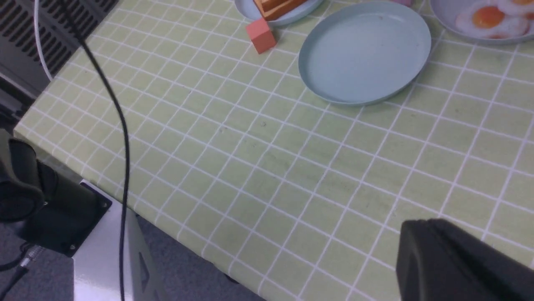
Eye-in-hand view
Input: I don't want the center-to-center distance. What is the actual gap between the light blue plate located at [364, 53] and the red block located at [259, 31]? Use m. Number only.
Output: 0.058
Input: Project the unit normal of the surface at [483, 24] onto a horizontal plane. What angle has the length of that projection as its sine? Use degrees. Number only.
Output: 3
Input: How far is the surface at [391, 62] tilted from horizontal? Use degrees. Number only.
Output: 1
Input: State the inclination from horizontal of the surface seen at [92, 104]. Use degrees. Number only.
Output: 0
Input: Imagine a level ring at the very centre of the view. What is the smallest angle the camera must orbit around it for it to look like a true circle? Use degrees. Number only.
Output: 36
